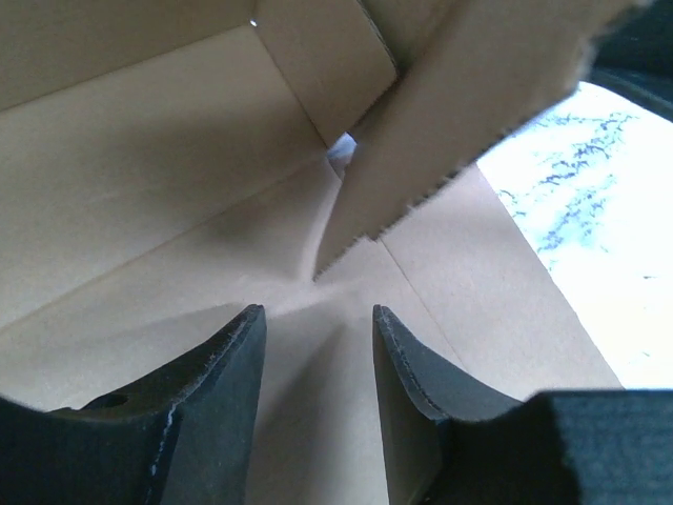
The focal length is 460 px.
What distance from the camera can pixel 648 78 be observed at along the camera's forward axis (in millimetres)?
86

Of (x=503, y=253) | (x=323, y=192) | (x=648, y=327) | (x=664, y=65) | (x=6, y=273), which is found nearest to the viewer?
(x=664, y=65)

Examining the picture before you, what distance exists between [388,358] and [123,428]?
63 mm

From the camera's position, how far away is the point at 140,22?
0.149 m

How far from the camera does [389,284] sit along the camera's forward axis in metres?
0.175

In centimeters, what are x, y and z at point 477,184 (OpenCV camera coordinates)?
(6.2, -3.0, 20.0)

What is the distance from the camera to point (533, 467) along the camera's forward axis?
3.6cm

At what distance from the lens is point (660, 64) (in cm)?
8.3

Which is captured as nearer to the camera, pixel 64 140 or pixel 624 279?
pixel 64 140

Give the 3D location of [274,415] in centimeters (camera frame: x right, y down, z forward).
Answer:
(-2.0, 5.4, 15.0)

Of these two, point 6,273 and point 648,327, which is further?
point 648,327

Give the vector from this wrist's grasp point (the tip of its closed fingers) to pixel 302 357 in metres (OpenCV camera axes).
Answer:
(-0.006, 0.016, 0.008)

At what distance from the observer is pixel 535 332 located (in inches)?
7.49

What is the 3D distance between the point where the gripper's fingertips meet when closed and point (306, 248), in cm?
2.9

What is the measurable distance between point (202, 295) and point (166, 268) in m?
0.015

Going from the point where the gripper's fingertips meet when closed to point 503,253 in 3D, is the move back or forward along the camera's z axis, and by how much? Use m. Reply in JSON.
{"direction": "forward", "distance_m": 0.046}

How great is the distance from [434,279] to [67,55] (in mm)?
148

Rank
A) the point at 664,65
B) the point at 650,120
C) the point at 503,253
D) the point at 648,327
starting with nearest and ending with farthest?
1. the point at 664,65
2. the point at 503,253
3. the point at 648,327
4. the point at 650,120

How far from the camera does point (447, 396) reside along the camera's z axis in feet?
0.247

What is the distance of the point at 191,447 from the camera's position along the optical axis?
0.070 metres

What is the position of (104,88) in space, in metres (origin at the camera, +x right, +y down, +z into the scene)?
(-0.080, -0.056, 0.157)

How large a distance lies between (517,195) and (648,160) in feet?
0.322

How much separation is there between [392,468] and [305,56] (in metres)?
0.130

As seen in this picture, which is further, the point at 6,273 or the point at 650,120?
the point at 650,120

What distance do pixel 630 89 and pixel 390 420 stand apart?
0.081 m

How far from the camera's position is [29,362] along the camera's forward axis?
0.447 feet

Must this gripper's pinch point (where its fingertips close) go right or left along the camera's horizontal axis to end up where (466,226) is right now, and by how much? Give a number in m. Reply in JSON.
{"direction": "right", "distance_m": 0.061}
